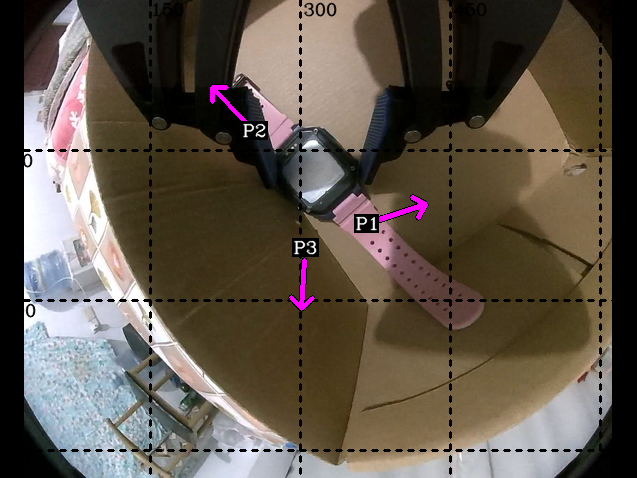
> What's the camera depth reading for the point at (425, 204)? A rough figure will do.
135 mm or so.
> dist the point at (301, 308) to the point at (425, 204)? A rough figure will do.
About 99 mm apart.
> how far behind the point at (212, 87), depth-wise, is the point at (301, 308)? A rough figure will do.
41 mm, approximately.
